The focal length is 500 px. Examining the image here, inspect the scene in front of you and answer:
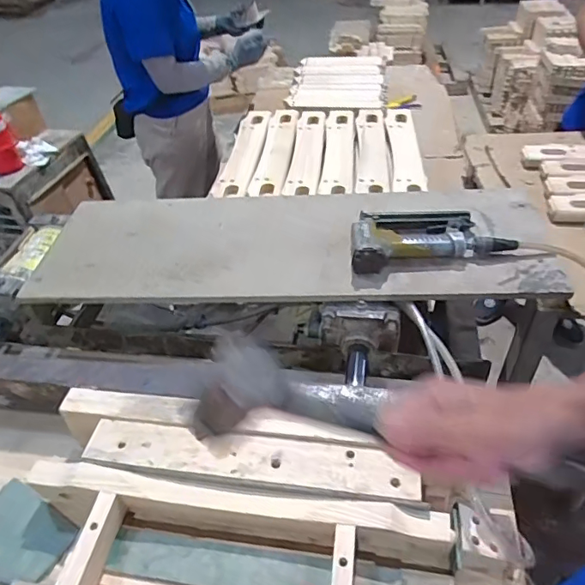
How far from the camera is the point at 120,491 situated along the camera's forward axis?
1.875 ft

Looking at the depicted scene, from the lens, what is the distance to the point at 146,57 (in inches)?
59.88

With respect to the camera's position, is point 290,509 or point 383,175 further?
point 383,175

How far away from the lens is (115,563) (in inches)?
21.74

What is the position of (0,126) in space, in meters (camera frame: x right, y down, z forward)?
(-1.127, -0.640, 1.932)

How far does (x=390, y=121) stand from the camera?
128.2 centimetres

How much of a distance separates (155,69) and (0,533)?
135.4cm

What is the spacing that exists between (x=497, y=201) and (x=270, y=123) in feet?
2.300

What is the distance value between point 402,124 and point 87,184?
5.420 feet

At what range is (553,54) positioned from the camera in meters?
2.024

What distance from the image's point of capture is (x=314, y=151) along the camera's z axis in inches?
49.47

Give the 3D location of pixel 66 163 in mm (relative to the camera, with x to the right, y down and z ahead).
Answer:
(-973, -556, 2155)

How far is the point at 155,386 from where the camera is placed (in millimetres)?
677

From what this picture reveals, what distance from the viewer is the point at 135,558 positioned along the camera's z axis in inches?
21.78

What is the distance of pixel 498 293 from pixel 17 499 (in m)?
0.701

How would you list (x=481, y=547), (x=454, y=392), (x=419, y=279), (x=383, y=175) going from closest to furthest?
(x=454, y=392) < (x=481, y=547) < (x=419, y=279) < (x=383, y=175)

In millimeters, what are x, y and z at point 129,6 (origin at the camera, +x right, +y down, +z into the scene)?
(-482, -844, 1477)

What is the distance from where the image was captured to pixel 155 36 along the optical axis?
1531 mm

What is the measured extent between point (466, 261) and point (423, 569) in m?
0.420

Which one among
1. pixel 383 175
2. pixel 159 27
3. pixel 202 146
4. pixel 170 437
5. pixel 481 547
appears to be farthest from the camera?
pixel 202 146

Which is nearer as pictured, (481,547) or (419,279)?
(481,547)

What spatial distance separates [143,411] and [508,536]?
0.457 m

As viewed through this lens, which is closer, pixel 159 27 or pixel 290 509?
pixel 290 509
